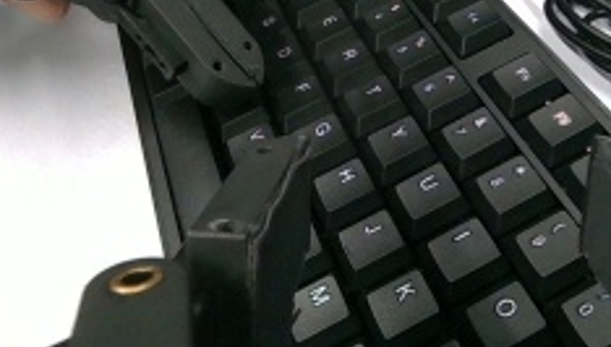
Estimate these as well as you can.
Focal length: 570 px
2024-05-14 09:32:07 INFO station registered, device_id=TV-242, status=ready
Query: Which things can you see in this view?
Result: I can see a black keyboard, dark gripper parts, a white surface, a coiled black cable and a bit of someone's skin at the top left corner.
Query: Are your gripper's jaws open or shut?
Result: The jaws are open, with a gap between them.
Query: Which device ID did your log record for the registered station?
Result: The log recorded the device ID TV-242.
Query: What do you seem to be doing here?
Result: I seem to be reaching my gripper over a keyboard, possibly to press a key.
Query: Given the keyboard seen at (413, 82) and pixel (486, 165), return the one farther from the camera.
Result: The keyboard seen at (413, 82)
